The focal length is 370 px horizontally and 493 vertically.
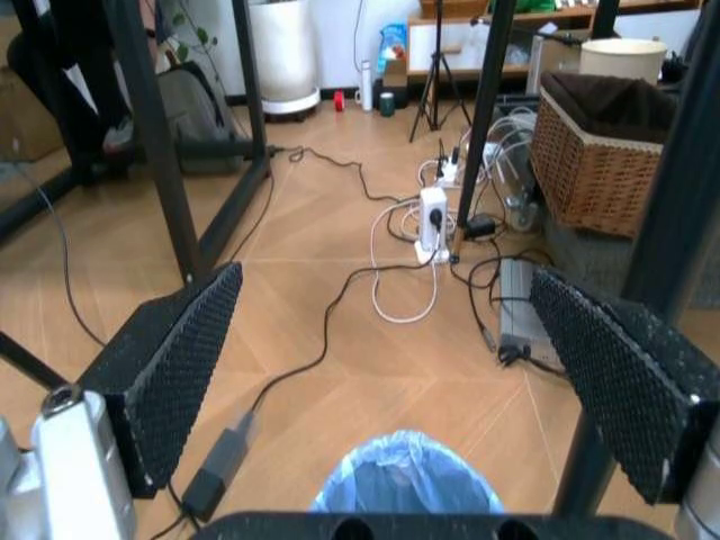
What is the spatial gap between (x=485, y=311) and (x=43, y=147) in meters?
2.485

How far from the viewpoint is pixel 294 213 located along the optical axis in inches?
55.54

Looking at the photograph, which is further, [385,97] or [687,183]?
[385,97]

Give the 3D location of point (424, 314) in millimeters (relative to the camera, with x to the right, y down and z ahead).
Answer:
(177, 86, 970)

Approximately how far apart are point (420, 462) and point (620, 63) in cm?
122.2

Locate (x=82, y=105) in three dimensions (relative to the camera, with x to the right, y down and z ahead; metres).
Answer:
(-1.284, -0.578, 1.682)

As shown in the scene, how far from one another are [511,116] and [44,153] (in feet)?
8.331

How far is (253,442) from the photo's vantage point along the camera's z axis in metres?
0.740

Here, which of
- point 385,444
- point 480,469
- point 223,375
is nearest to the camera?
point 385,444

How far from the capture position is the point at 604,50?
1.171 metres

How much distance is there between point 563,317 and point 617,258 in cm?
97.5

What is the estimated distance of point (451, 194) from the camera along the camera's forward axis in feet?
4.679

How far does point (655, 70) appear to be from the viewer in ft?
3.750

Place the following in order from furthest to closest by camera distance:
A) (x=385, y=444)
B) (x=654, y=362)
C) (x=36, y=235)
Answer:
(x=36, y=235), (x=385, y=444), (x=654, y=362)

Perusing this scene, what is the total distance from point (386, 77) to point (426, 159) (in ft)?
2.317

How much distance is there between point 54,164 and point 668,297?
2598mm

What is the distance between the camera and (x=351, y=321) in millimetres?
970

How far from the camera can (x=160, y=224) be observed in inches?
55.72

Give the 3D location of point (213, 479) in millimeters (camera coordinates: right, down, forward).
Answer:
(-263, 284, 657)

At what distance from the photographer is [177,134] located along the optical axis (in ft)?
5.298

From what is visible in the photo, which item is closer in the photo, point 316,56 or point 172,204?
point 172,204

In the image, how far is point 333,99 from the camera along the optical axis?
98.25 inches

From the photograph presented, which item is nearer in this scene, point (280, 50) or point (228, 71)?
point (280, 50)
